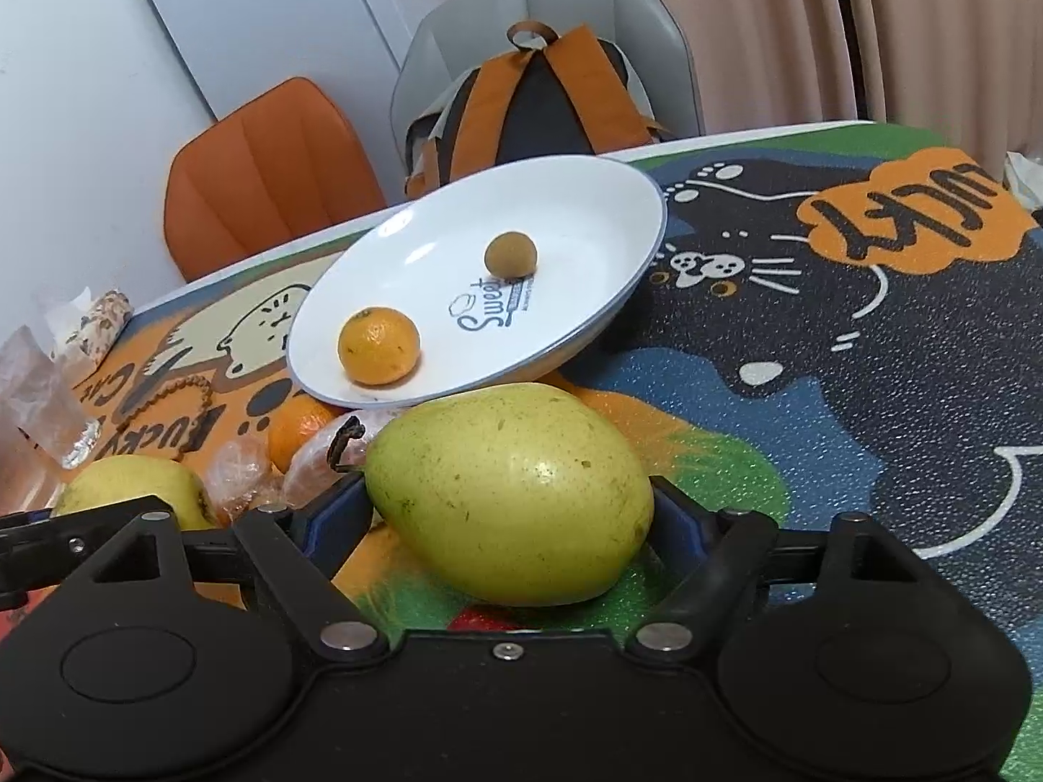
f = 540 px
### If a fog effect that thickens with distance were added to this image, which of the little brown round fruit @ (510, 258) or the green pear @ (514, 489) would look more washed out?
the little brown round fruit

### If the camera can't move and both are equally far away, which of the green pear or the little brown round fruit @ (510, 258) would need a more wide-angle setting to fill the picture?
the green pear

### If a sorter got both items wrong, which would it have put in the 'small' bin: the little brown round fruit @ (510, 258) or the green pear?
the green pear

